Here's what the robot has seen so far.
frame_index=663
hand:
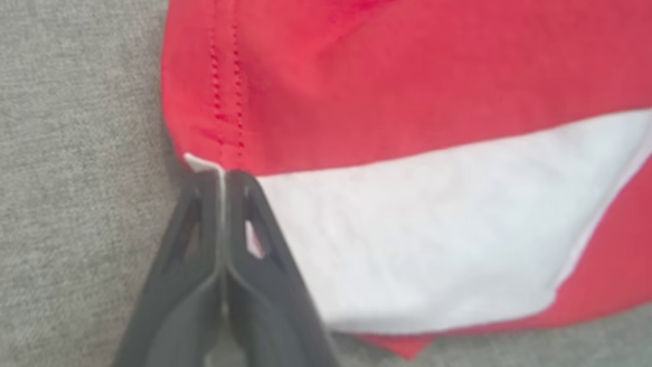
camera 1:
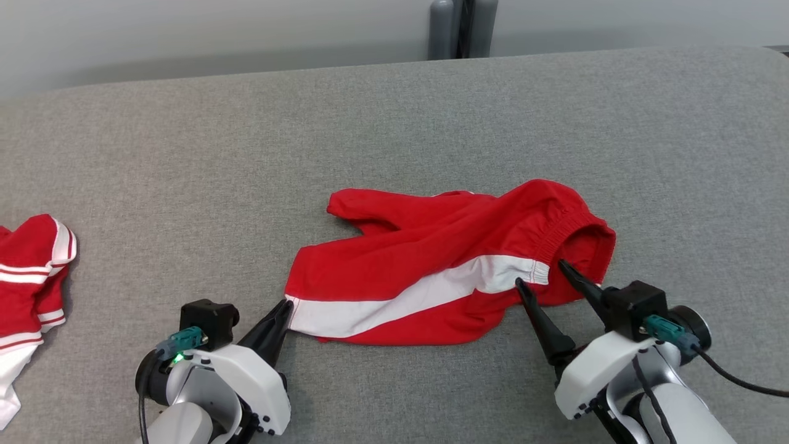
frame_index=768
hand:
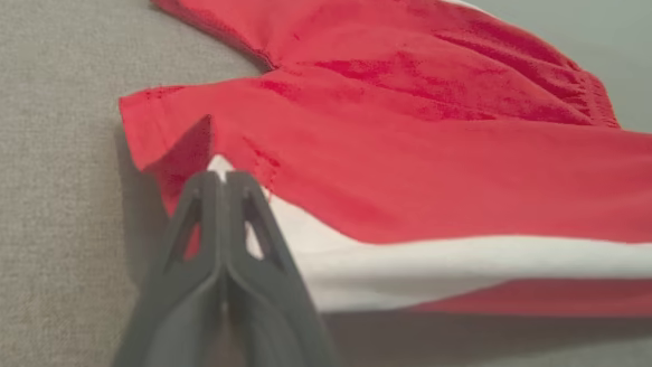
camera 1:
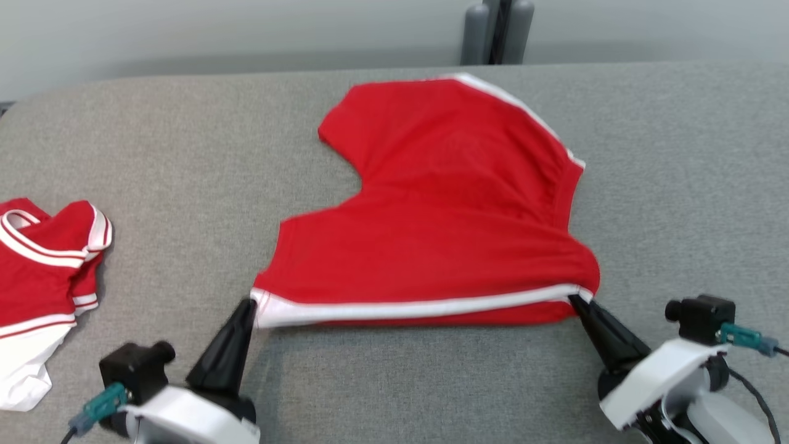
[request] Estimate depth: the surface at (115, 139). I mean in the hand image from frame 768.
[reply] approx. 22 cm
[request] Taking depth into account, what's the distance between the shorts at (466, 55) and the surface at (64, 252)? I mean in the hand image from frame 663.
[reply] approx. 10 cm
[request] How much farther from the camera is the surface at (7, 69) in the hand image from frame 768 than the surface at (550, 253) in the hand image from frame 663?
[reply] 10 cm
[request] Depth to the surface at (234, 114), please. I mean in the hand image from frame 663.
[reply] approx. 12 cm
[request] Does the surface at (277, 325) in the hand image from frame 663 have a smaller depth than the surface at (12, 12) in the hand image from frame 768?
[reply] yes
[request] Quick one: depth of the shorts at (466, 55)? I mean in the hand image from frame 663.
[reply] approx. 12 cm
